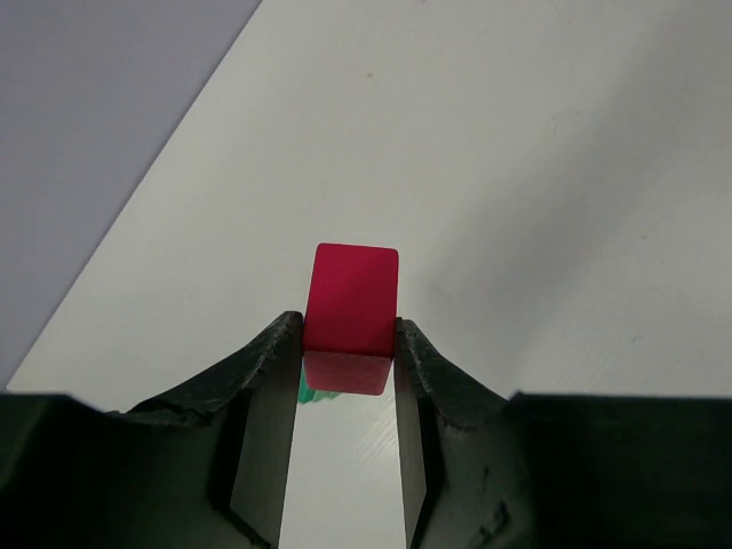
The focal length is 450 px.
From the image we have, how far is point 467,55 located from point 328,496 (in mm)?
403

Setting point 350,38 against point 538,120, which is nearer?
point 538,120

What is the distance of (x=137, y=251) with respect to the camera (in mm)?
460

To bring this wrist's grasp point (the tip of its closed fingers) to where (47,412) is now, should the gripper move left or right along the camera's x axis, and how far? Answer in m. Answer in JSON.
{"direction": "left", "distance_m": 0.020}

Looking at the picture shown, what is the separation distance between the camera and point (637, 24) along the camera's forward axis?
35.7 centimetres

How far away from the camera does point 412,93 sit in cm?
40.1

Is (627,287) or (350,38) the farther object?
(350,38)

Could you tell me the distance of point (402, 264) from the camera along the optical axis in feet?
1.278

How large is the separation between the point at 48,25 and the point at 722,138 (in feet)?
1.654

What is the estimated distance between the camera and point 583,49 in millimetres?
367

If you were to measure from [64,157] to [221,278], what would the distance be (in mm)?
169

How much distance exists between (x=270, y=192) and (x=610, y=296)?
1.008 feet

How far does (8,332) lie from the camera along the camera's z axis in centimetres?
45.6

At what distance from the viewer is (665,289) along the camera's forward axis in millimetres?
337

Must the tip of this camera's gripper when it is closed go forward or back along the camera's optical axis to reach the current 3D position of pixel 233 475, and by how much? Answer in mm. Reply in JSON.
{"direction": "back", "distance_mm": 74}

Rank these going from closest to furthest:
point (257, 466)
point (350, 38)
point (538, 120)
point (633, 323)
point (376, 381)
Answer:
1. point (257, 466)
2. point (376, 381)
3. point (633, 323)
4. point (538, 120)
5. point (350, 38)

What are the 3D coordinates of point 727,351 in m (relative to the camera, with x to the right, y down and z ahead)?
(0.264, 0.053, 0.324)

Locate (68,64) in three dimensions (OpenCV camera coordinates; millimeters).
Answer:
(-232, -167, 345)

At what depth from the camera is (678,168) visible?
342 millimetres

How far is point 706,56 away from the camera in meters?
0.343

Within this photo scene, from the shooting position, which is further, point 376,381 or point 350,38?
point 350,38

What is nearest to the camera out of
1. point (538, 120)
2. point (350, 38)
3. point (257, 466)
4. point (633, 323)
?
point (257, 466)

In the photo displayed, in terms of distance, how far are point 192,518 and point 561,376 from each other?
0.339 meters

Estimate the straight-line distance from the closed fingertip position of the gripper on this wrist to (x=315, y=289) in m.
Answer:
0.017

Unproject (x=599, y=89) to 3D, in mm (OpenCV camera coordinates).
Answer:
(190, -153, 361)

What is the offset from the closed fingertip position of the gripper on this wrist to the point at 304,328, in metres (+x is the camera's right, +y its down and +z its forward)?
(-0.013, -0.001, -0.006)

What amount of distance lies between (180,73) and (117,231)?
0.570ft
